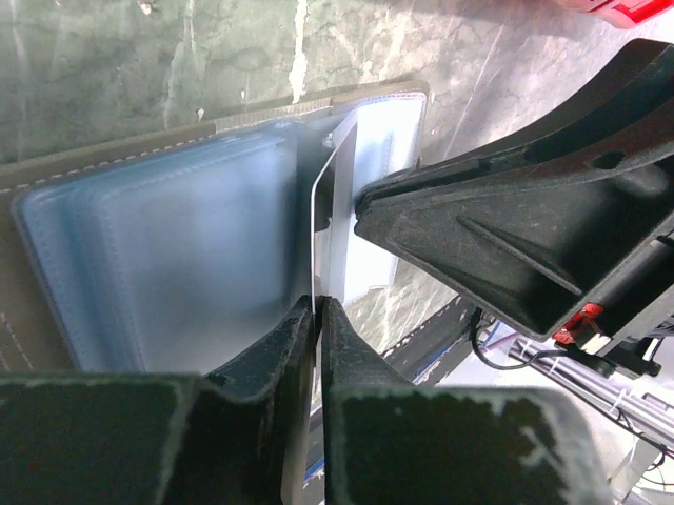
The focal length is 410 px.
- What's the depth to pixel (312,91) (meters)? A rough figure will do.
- 0.13m
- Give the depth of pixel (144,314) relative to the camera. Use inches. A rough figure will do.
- 4in
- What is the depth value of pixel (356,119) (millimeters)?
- 144mm
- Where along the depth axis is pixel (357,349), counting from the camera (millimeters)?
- 97mm
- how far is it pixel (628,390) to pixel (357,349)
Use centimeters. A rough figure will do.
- 80cm
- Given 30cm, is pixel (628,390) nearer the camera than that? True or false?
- false
